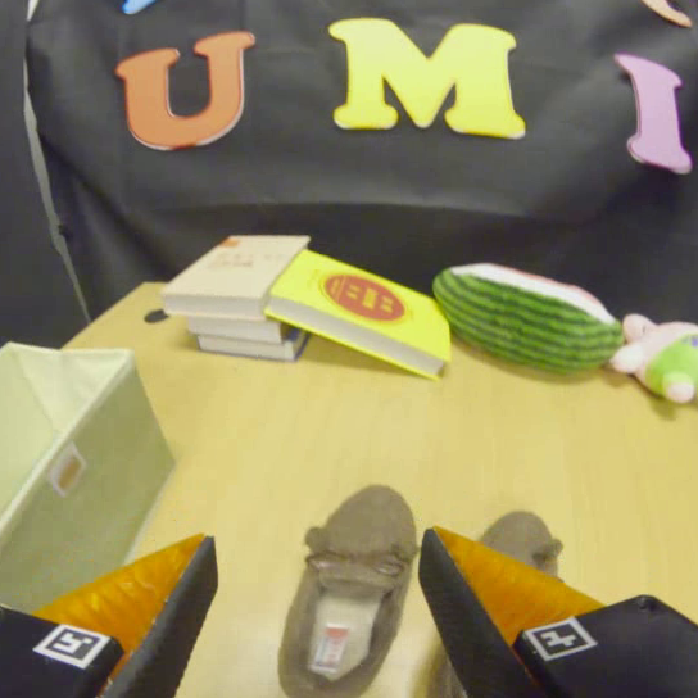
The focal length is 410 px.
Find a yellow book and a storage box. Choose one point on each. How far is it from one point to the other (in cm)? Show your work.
Yellow book: pixel (335, 300), depth ≈ 57.2 cm
Storage box: pixel (10, 519), depth ≈ 20.1 cm
Offset across the image ≈ 32.4 cm
Depth offset = 57.2 - 20.1 = 37.1 cm
Straight-line distance = √(offset across the image² + depth offset²) = √(32.4² + 37.1²) = 49.3 cm
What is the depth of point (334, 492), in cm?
41.8
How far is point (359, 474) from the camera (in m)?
0.437
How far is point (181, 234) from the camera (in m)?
0.837
